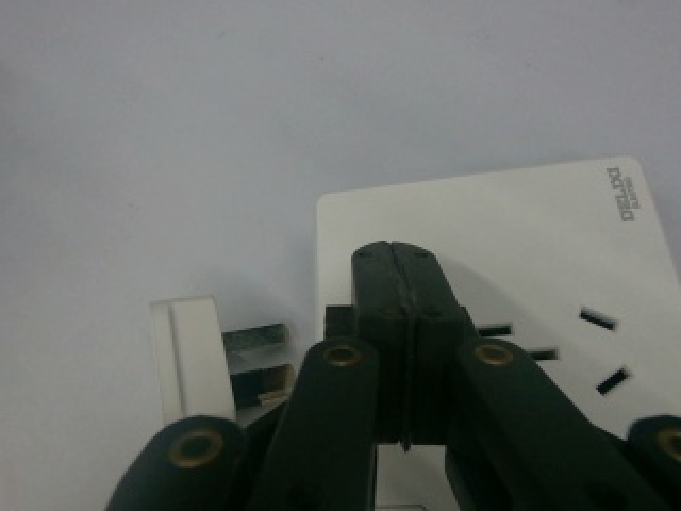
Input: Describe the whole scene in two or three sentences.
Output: A black gripper with its jaws closed reaches in from the bottom of the view over a pale, plain surface. Beneath and to the right of it is a white panel with dark socket slots and some grey lettering in a corner. To the left lies a small white object with metal prongs pointing towards the panel.
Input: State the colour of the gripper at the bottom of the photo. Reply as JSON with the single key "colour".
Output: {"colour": "black"}
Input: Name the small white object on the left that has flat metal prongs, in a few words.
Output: An electrical plug
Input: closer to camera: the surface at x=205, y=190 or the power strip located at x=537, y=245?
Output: It looks like the power strip located at x=537, y=245 is nearer.
